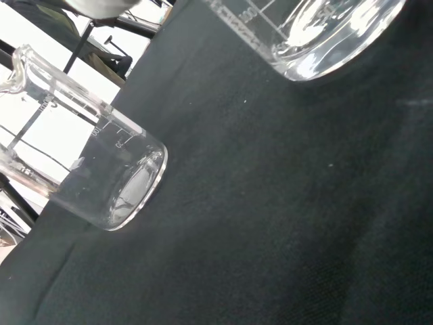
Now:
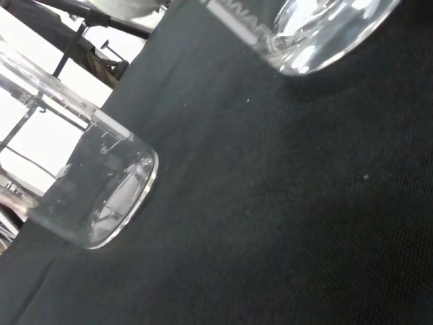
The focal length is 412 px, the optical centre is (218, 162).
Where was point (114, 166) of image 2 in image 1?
[127, 158]
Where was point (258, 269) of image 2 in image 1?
[250, 236]
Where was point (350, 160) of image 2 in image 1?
[320, 151]
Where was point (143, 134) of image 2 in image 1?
[151, 130]
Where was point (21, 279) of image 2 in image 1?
[43, 261]
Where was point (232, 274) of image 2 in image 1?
[230, 241]
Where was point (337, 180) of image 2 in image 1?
[311, 166]
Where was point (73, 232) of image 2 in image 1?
[94, 215]
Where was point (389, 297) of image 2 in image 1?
[338, 246]
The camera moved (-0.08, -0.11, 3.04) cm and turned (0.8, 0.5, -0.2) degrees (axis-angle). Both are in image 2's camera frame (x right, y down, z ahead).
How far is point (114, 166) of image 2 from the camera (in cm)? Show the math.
In image 1: (127, 158)
Lens distortion: small
With the camera's turn undone = (127, 158) rotated by (-0.8, -0.5, 0.2) degrees = (123, 163)
Shift in x = 123 - 114 = 9 px, too small to triangulate
Estimated depth: about 20.6 cm
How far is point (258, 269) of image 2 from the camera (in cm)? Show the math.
In image 1: (250, 236)
Lens distortion: small
With the camera's turn undone = (250, 236) rotated by (-0.8, -0.5, 0.2) degrees = (246, 242)
Shift in y = 242 - 269 = -27 px
Pixels from centre = 242 - 162 = 80 px
Depth = (focal length * move down - pixels from centre * move ahead) / shift = (412 * (-0.11) - 80 * 3.04) / (-27) = (-45.32 - 243.2) / (-27) = -288.52 / (-27) = 10.7 cm
